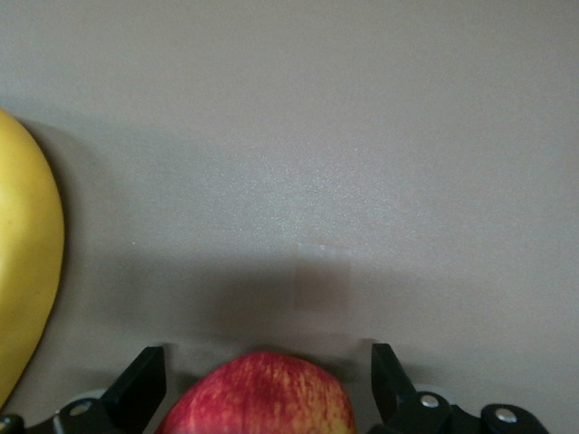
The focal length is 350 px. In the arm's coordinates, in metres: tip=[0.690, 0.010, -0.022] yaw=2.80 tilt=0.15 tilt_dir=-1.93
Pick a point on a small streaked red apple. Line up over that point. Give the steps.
Small streaked red apple: pixel (261, 398)
Where the gripper would land: (270, 353)
Offset right in the picture ≈ 0.000 m
Offset up in the picture ≈ 0.002 m
Picture right, in the arm's axes = (cos(yaw), sin(yaw)) = (cos(2.80), sin(2.80)) = (-0.942, 0.335)
Picture up, in the arm's axes = (-sin(yaw), cos(yaw)) = (-0.335, -0.942)
Move = offset right * picture right + offset up * picture up = 0.000 * (-0.942, 0.335) + 0.002 * (-0.335, -0.942) = (-0.001, -0.002) m
Target = tip + move = (0.690, 0.010) + (-0.001, -0.002) = (0.689, 0.008) m
Length of the move = sqrt((-0.001)^2 + (-0.002)^2) = 0.002 m
Lined up before the move (within 0.02 m)? 0.002 < 0.02, so yes
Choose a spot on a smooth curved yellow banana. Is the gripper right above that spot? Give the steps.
Smooth curved yellow banana: pixel (27, 262)
Where the gripper would land: (270, 353)
Offset right in the picture ≈ -0.088 m
Offset up in the picture ≈ 0.046 m
Picture right, in the arm's axes = (cos(yaw), sin(yaw)) = (cos(2.80), sin(2.80)) = (-0.942, 0.335)
Picture up, in the arm's axes = (-sin(yaw), cos(yaw)) = (-0.335, -0.942)
Move = offset right * picture right + offset up * picture up = -0.088 * (-0.942, 0.335) + 0.046 * (-0.335, -0.942) = (0.067, -0.073) m
Target = tip + move = (0.690, 0.010) + (0.067, -0.073) = (0.757, -0.063) m
Length of the move = sqrt(0.067^2 + (-0.073)^2) = 0.099 m
Lined up (within 0.02 m)? 0.099 >= 0.02, so no
